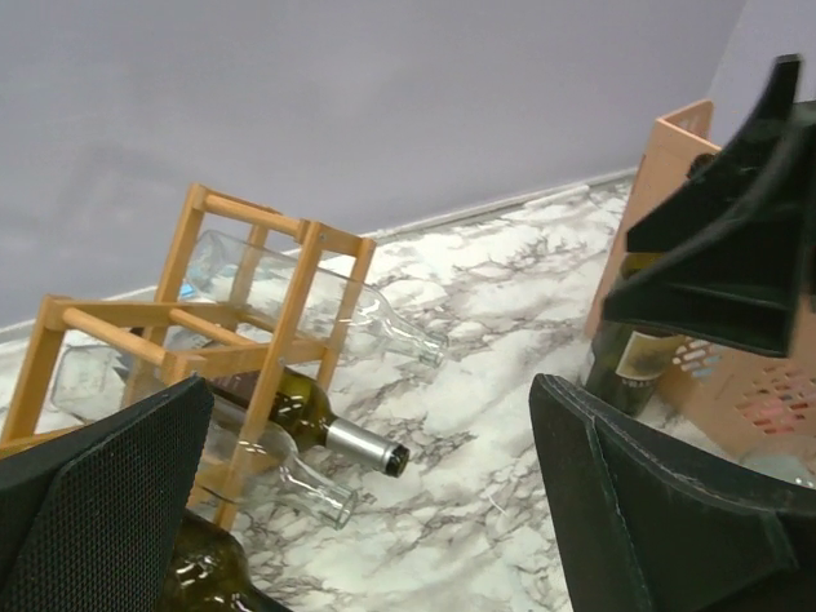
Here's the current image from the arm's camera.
The lateral offset of the wine bottle @ column 211, row 590 from the gripper fingertips is 12 cm to the left.
The left/right gap between the gripper fingers and the wooden wine rack @ column 199, row 362 measures 12 cm to the left.
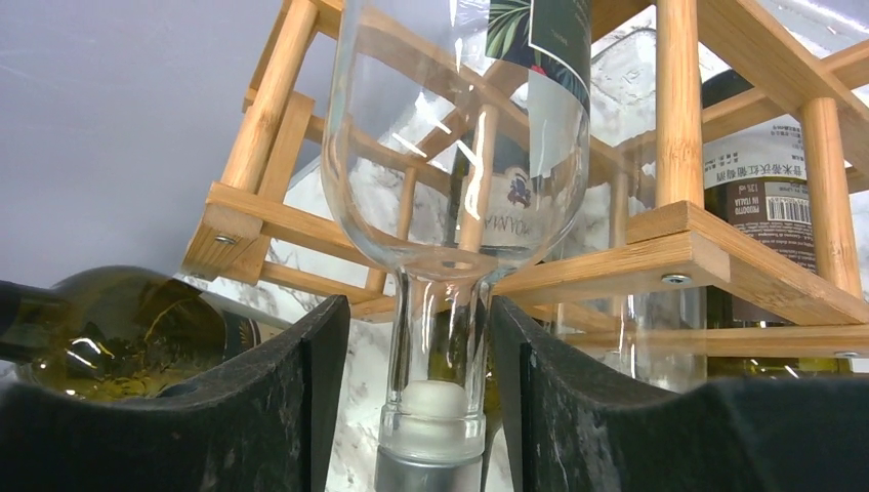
The lateral offset of the bottle @ column 110, row 335 from the gripper fingertips is 14 cm to the left.
The left/right gap between the gripper fingers and the white label @ column 758, row 153 measures 18 cm to the right.
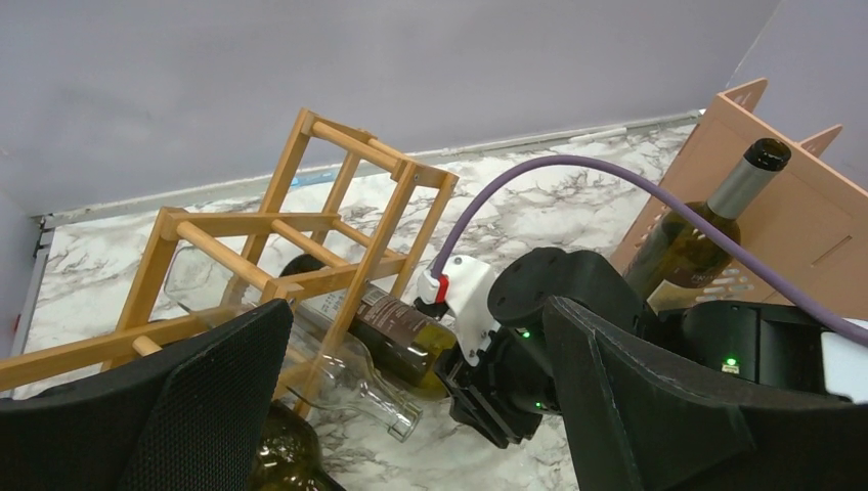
The lateral offset of the wine bottle @ column 288, row 460 from the gripper fingertips is 12 cm to the left.
The left/right gap between the gripper fingers and the wooden wine rack @ column 136, row 338 measures 23 cm to the left.
